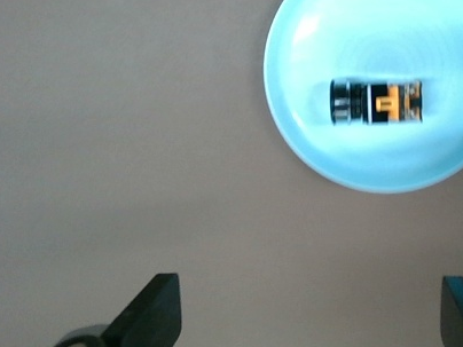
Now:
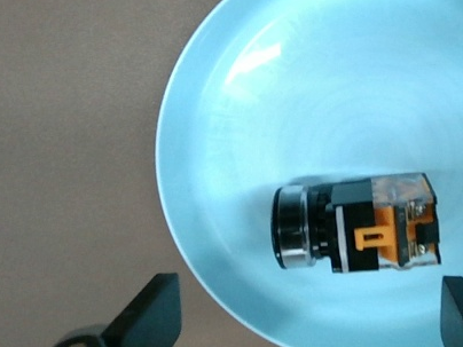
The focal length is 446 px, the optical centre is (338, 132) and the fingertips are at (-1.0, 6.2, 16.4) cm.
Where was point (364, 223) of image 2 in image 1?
[382, 94]
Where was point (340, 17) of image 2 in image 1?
out of view
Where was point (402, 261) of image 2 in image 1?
[401, 118]
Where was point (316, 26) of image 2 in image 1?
out of view
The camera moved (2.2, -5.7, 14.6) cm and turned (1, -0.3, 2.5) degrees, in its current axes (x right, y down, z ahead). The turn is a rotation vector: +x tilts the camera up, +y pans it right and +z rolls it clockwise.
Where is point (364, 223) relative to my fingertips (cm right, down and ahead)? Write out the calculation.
Same point in image 1: (382, 94)
Lens distortion: small
Corrected for the turn = (382, 94) rotated by (-1, 0.3, -2.5) degrees = (383, 100)
Disparity in y = 100 - 223 = -123 px
Pixels from centre = 100 - 132 = -32 px
Depth = (focal length * move down - pixels from centre * move ahead) / disparity = (446 * (-5.7) - (-32) * 14.6) / (-123) = (-2542.2 - (-467.2)) / (-123) = -2075 / (-123) = 16.9 cm
Right of the camera = (x - centre x) * depth / focal length = (364 - 338) * 16.9 / 446 = 1.0 cm
Down from the camera = (y - centre y) * depth / focal length = (223 - 132) * 16.9 / 446 = 3.4 cm
Offset = (right, down, depth) - fingertips = (1.0, 3.4, 16.9) - (-1.0, 6.2, 16.4) = (2.0, -2.8, 0.5) cm
If I closed now, would that point be between the fingertips? no
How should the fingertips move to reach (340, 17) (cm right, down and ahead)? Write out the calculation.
Same point in image 1: out of view, so can't triangulate
Depth: about 18.4 cm
Right of the camera = (x - centre x) * depth / focal length = (340 - 338) * 18.4 / 446 = 0.1 cm
Down from the camera = (y - centre y) * depth / focal length = (17 - 132) * 18.4 / 446 = -4.7 cm
Offset = (right, down, depth) - fingertips = (0.1, -4.7, 18.4) - (-1.0, 6.2, 16.4) = (1.1, -10.9, 2.0) cm
If I closed now, would that point be between the fingertips? no
